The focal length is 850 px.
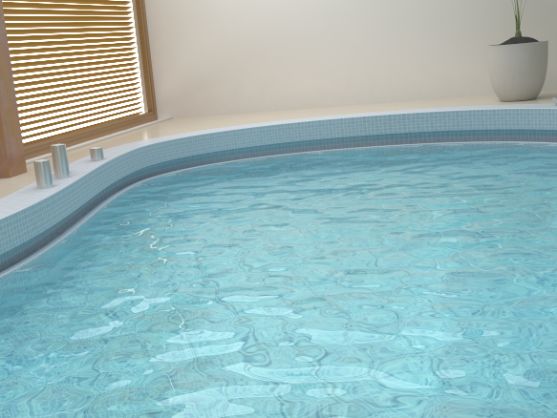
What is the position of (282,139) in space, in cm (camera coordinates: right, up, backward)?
(4, 74, -908)

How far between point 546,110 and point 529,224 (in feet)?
11.2

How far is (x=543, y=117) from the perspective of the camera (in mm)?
8255

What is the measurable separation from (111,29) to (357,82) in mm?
3362

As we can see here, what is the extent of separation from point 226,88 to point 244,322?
8.36 meters

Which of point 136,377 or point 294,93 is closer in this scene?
point 136,377

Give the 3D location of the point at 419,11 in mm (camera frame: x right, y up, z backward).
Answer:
(1785, 2504, -11032)

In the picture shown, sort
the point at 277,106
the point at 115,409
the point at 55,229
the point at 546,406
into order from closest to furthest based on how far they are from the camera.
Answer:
1. the point at 546,406
2. the point at 115,409
3. the point at 55,229
4. the point at 277,106

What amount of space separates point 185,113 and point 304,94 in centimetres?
172

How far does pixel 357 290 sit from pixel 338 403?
1.28 meters

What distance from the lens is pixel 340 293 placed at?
13.3ft

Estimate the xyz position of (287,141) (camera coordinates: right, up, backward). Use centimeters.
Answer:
(9, 72, -910)

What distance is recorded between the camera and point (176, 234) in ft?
18.6

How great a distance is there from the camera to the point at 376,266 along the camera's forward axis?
14.7ft

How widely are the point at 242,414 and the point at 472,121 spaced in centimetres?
646

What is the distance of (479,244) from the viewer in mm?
4758

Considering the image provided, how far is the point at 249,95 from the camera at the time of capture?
463 inches

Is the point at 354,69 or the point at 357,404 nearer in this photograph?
the point at 357,404

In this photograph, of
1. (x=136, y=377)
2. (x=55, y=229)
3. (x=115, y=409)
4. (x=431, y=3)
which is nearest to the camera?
(x=115, y=409)

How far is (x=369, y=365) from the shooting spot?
124 inches

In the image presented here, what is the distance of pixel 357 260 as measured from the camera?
4636mm

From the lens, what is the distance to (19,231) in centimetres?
511

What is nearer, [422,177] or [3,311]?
[3,311]
